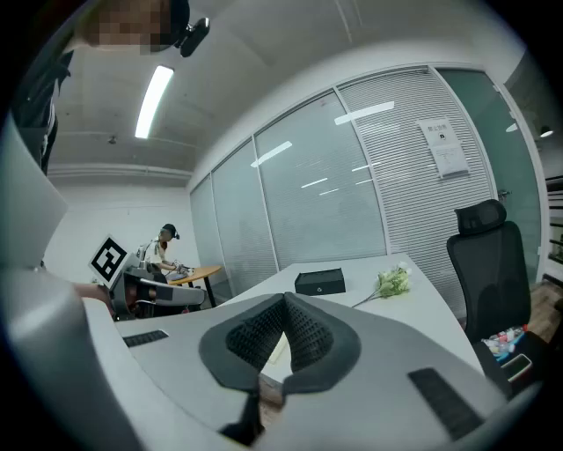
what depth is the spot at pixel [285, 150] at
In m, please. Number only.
1.35
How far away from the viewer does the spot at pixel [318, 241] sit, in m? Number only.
1.23
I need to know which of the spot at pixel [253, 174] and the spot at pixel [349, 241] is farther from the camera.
spot at pixel [253, 174]
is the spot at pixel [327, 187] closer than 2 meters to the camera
Yes
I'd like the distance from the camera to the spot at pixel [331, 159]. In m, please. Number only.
1.11
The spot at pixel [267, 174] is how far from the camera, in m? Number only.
1.49
